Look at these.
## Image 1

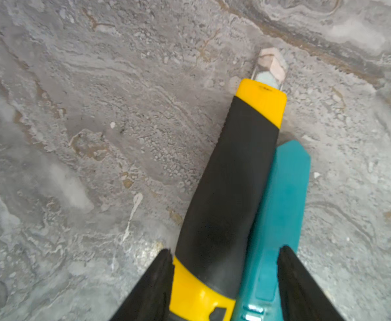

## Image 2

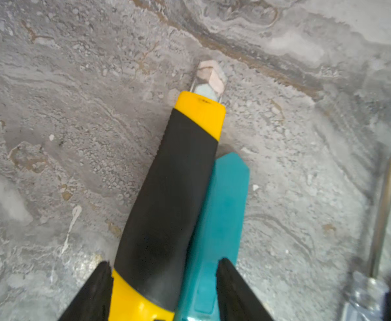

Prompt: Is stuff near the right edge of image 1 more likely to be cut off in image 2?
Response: no

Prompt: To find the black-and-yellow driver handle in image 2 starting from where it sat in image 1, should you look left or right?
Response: left

